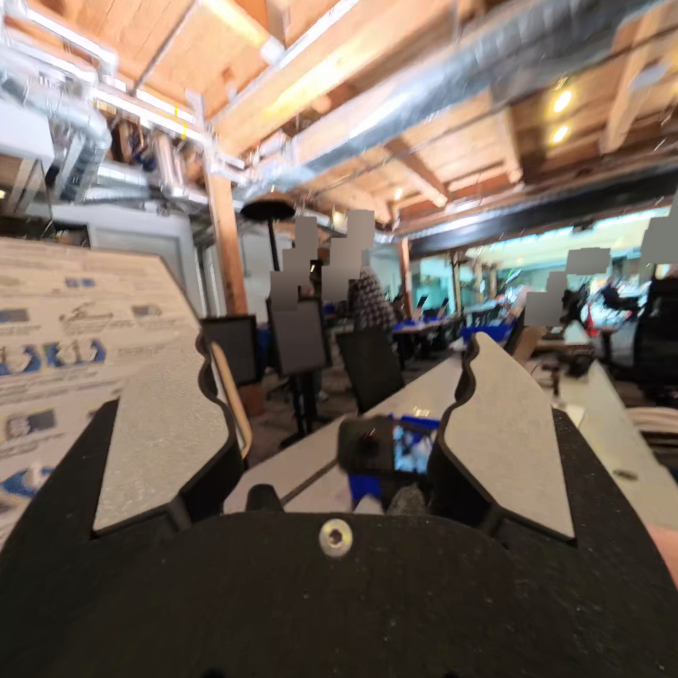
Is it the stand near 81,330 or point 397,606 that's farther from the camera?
the stand near 81,330
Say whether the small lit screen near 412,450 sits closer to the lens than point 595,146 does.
yes
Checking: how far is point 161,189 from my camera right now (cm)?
287.1 centimeters
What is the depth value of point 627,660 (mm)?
41 millimeters
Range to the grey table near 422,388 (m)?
1.334 meters
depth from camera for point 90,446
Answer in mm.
68 millimeters
